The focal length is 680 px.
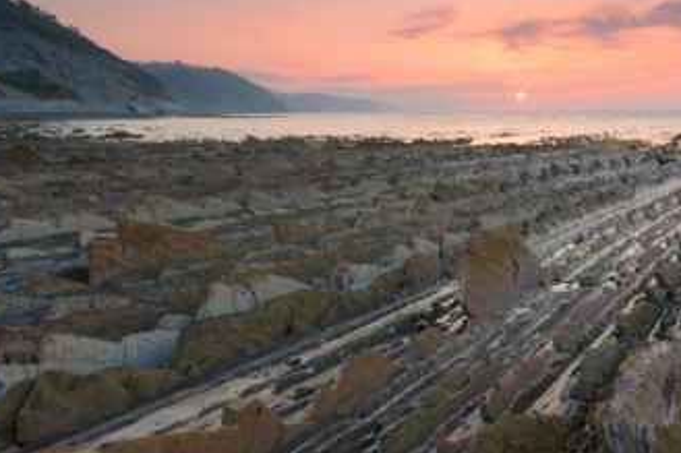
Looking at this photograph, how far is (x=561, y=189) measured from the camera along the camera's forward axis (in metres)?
33.2

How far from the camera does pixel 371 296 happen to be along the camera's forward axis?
46.9ft

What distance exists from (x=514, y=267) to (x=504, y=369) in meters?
5.21

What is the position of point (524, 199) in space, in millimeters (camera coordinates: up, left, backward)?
(1169, -8040, -29150)

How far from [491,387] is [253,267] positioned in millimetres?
7089

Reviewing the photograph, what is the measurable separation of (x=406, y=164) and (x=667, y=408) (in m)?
42.0

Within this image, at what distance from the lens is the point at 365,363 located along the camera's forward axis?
10038 millimetres

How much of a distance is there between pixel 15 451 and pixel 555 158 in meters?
51.8

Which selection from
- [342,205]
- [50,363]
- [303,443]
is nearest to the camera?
[303,443]

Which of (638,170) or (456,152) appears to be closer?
(638,170)

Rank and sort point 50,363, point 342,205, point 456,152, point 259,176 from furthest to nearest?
point 456,152 → point 259,176 → point 342,205 → point 50,363

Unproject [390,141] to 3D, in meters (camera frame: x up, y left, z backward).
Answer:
(9.88, -5.88, -78.73)

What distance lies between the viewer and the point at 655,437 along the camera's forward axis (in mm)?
6817

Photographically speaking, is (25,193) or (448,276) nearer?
(448,276)

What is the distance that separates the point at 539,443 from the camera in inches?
290

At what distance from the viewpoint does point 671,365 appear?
8681 millimetres

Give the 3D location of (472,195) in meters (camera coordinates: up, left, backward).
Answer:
(1.40, -6.03, -30.42)

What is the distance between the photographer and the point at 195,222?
24112 mm

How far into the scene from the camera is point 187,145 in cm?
6540

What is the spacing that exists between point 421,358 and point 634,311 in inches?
188

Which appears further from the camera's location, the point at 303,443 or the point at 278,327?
the point at 278,327

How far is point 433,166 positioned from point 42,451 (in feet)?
136

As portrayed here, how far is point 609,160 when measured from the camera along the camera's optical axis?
5217cm
